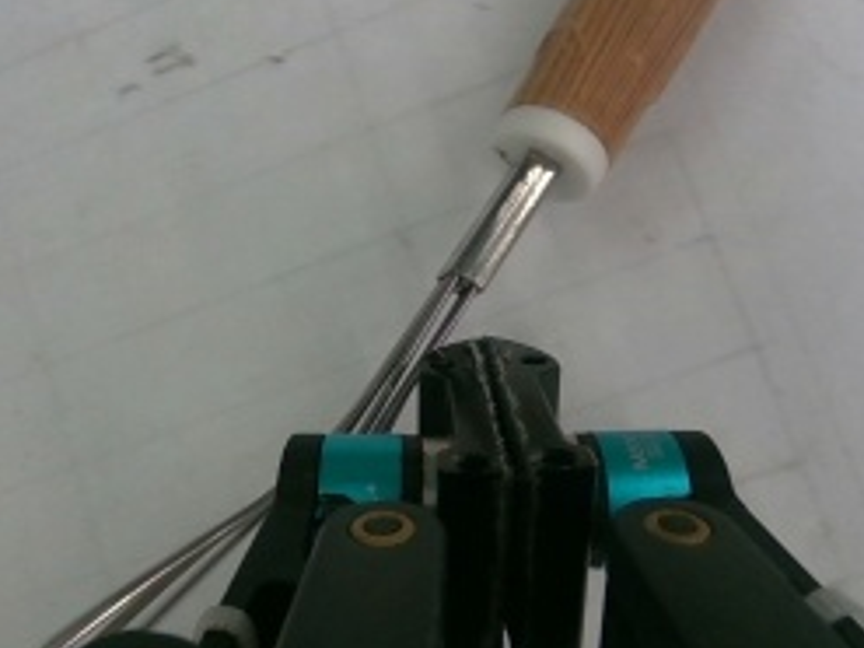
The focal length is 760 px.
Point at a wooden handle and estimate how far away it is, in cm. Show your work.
Position in the image: (617, 43)
Endpoints: (571, 0), (676, 62)
Span in the image = √((676 − 571)² + (62 − 0)²) = 122 px
Real span ≈ 1.9 cm
Distance = focal length × real span / span in the image = 760 × 1.9 / 122 = 11.8 cm
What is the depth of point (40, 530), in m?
0.13
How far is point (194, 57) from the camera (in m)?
0.14
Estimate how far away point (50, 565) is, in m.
0.13
